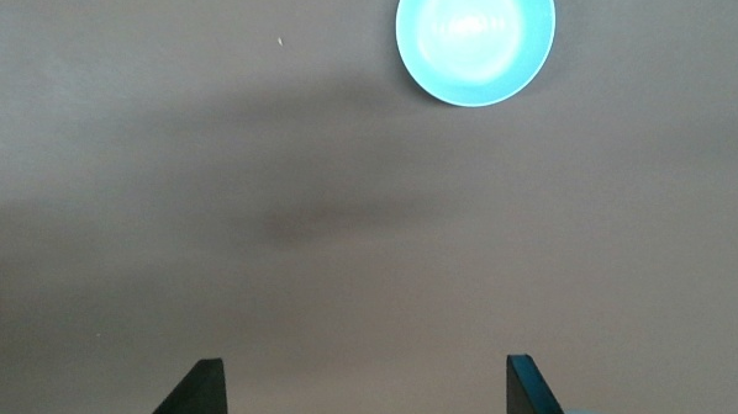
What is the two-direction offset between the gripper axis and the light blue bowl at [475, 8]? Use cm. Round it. 8 right and 18 up
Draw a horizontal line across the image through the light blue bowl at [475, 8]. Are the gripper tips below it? yes
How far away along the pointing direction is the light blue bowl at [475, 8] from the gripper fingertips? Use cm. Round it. 25
